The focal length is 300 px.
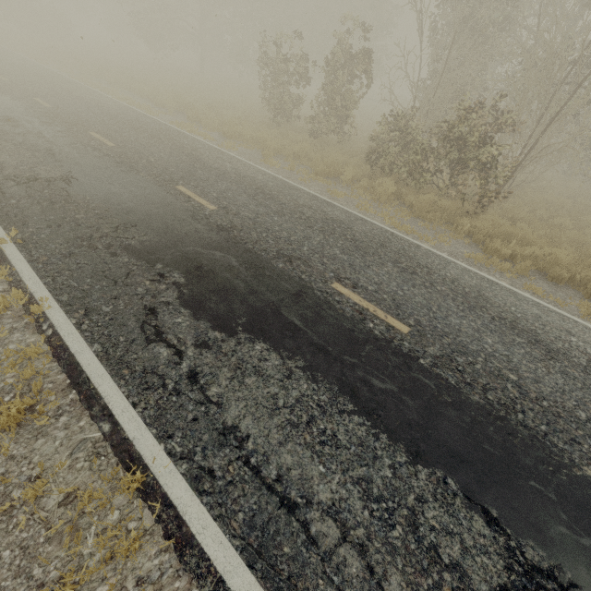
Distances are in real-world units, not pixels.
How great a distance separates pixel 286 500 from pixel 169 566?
1.03 meters

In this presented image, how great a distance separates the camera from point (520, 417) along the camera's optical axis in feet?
12.3

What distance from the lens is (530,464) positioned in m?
3.29

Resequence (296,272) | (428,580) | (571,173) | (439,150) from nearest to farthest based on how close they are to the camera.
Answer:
1. (428,580)
2. (296,272)
3. (439,150)
4. (571,173)

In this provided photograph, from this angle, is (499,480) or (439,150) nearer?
(499,480)

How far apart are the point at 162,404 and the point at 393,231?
695cm

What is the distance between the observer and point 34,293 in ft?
13.6

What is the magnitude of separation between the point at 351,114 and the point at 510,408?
1365cm

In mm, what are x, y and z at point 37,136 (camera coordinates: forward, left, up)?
(8602, 7513, 4637)

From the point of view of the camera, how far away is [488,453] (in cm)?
331

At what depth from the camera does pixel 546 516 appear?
2.91 m

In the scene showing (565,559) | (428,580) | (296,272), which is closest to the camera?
(428,580)

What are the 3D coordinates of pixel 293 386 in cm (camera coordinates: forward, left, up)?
(359, 3, -111)

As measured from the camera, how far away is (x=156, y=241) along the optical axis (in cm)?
548

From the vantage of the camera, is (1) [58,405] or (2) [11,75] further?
(2) [11,75]

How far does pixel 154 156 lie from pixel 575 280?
12.2m

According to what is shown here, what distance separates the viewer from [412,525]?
2.69 m

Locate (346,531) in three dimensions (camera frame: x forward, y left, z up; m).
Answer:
(2.59, -0.45, -2.06)

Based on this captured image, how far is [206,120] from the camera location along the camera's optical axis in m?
14.0

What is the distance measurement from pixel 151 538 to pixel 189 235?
15.5 feet

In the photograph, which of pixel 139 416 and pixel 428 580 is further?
pixel 139 416

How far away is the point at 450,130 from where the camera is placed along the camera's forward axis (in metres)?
9.60
